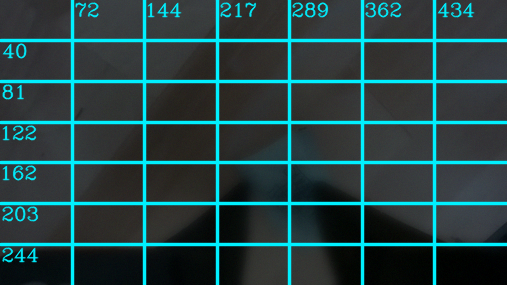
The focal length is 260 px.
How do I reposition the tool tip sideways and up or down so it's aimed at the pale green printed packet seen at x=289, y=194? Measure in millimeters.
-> 5mm right / 2mm down.
